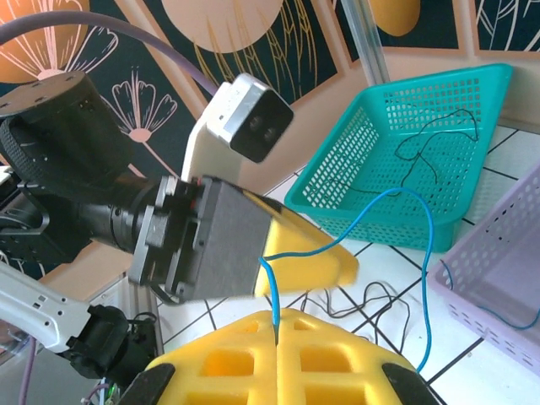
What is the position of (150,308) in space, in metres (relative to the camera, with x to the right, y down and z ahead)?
(-0.235, 0.202, 0.655)

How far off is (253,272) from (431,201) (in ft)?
1.512

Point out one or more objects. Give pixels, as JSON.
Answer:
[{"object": "blue cable", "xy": [429, 251]}]

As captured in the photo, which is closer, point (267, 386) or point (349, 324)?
point (267, 386)

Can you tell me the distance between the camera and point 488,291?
0.387m

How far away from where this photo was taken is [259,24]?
695 mm

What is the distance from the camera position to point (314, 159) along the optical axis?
574mm

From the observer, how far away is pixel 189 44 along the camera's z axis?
0.661 metres

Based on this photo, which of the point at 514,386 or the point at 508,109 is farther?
the point at 508,109

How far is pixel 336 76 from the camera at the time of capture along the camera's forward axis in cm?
80.9

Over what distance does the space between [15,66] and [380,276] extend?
69.8 cm

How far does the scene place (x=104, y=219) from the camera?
22.0 cm

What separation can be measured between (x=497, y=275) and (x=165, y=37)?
67.3cm

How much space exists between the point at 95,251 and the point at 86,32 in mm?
457

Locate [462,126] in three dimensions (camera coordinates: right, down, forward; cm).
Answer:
(35.1, -14.4, 60.0)

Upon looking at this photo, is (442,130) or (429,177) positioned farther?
(442,130)

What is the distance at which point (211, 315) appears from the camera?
575mm

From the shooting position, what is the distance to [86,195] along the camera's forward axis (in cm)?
20.3
